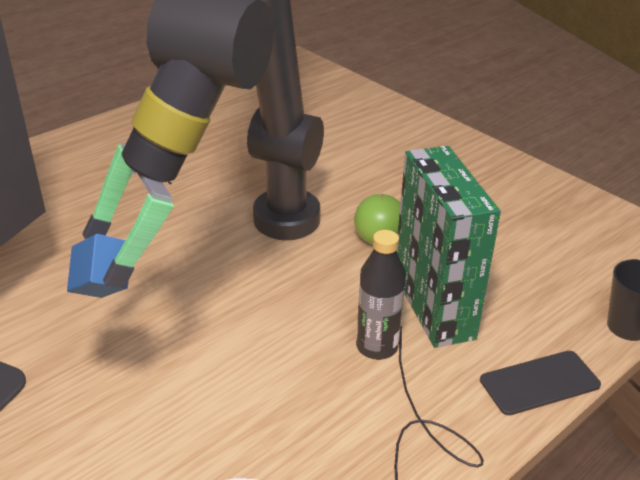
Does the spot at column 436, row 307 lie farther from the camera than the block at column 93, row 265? yep
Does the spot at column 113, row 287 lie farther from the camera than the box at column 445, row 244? nope
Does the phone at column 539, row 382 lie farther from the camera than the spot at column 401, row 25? nope
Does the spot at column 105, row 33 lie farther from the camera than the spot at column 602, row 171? yep
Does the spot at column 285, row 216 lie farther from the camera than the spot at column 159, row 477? yep
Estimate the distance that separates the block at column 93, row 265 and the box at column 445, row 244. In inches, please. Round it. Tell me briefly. I get 16 in.
